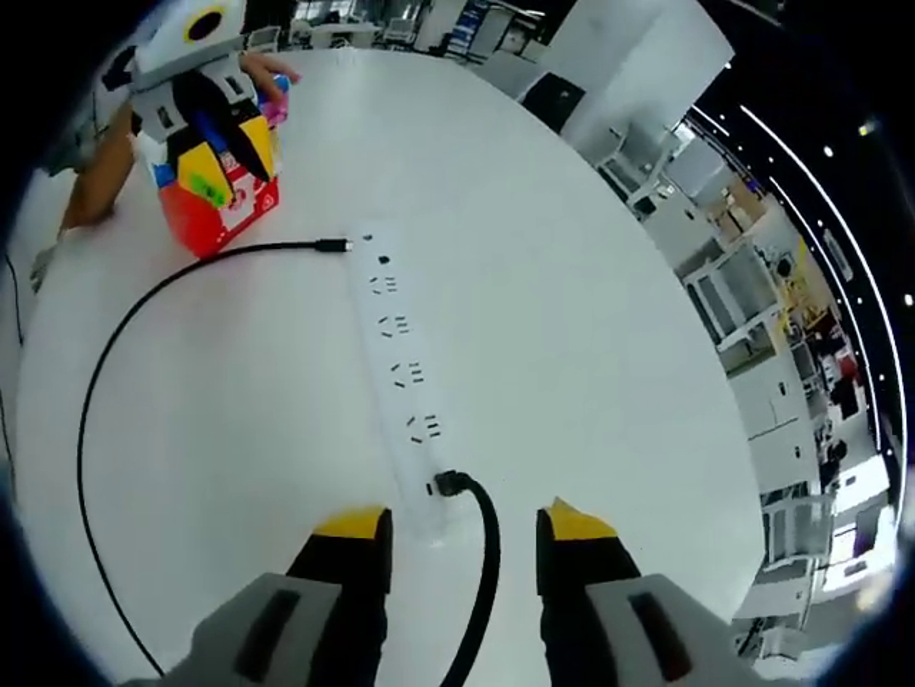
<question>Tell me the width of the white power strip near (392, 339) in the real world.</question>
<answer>The white power strip near (392, 339): about 4.4 cm.</answer>
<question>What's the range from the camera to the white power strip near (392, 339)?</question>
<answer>Roughly 22.9 cm from the viewpoint.</answer>
